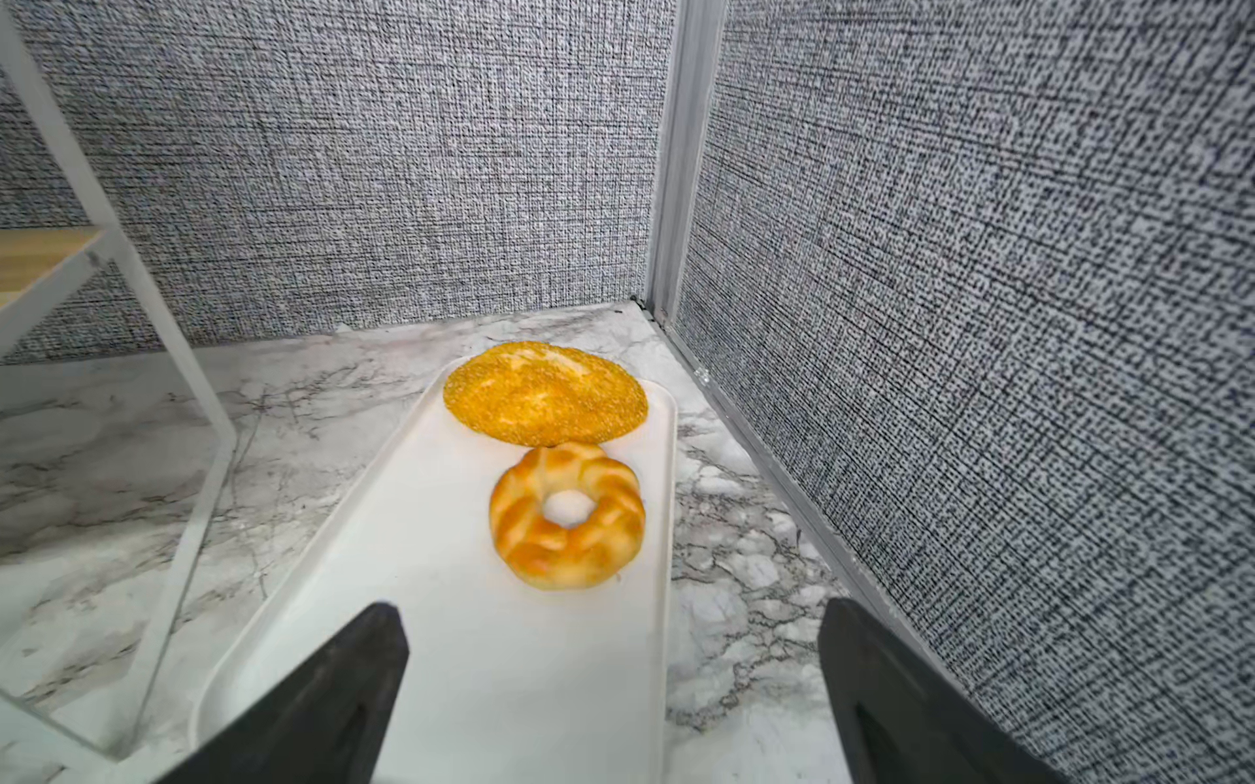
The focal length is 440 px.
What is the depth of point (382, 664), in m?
0.089
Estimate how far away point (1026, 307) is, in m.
0.236
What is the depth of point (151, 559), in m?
0.273
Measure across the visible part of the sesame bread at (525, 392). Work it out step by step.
Real span ≈ 17.0 cm
Edges: (449, 377), (647, 417)
Apparent span = √((647 − 449)² + (417 − 377)²) = 202 px
